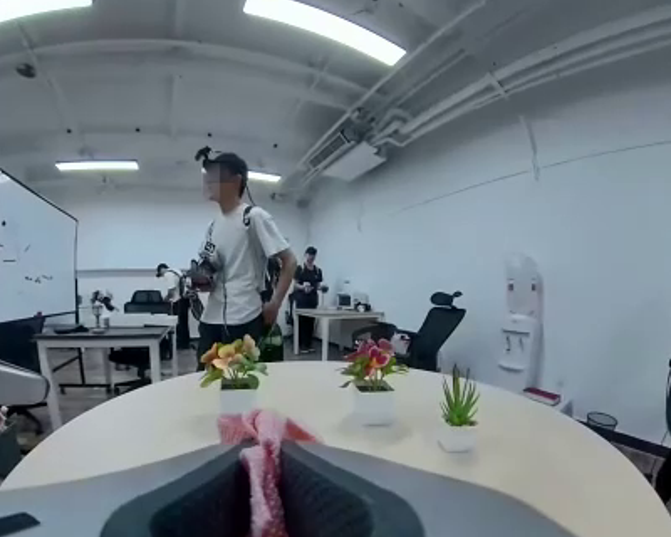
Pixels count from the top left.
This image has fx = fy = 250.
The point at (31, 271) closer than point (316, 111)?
Yes
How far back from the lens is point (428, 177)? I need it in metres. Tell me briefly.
The distance from the camera to point (428, 177) is 3.4 m.
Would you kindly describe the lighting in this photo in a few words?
Bright overhead ceiling lights
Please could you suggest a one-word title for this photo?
Workspace
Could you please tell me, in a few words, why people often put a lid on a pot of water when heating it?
To make it boil faster
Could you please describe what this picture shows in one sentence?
A gripper holds a pink cloth over a round table with three small potted plants, while people stand in the office-like room behind it.
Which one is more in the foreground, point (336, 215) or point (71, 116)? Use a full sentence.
Of point (336, 215) and point (71, 116), the one in front from the camera's view is point (71, 116).
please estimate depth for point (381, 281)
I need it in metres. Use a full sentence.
Seen from the camera, point (381, 281) lies at a depth of 3.9 m.
